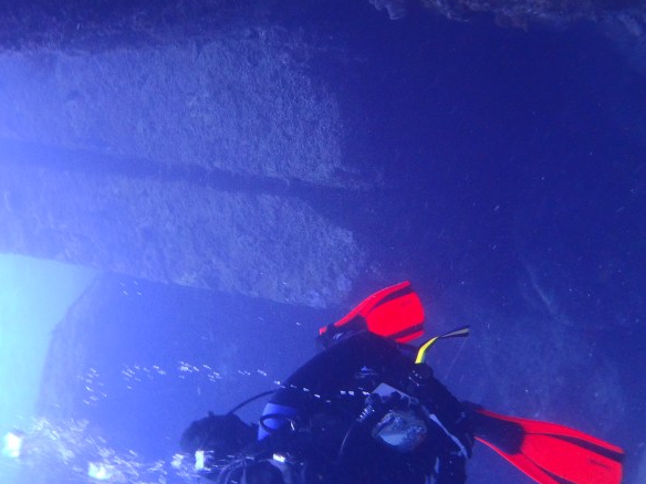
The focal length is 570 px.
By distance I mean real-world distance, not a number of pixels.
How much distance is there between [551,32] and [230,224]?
124 inches

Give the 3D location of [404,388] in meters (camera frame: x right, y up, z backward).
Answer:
(0.41, -0.74, -3.07)

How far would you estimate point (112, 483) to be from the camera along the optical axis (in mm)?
8100

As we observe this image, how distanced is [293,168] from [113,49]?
177 cm

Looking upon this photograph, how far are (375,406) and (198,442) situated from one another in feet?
3.14

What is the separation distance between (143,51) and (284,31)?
1383 mm

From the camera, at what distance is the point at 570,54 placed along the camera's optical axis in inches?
163

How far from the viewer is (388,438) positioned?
290cm

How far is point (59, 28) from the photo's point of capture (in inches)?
134

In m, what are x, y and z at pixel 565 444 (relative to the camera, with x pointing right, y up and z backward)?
(1.41, -1.17, -3.57)

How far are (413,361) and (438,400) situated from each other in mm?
357

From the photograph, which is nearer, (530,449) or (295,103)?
(530,449)

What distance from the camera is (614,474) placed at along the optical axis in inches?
142

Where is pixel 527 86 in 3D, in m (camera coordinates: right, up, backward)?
(1.50, 1.16, -4.21)

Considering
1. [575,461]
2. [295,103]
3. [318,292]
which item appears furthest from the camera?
[318,292]

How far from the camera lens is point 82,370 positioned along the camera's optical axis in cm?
744

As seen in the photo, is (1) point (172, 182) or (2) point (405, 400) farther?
(1) point (172, 182)

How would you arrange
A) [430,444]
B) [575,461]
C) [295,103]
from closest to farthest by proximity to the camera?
1. [430,444]
2. [575,461]
3. [295,103]

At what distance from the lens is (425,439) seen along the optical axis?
9.70 ft

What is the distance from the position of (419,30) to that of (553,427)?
2.65 metres

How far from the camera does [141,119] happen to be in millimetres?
5187

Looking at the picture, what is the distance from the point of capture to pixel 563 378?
16.2 ft

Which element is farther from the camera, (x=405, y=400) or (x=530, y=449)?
(x=530, y=449)
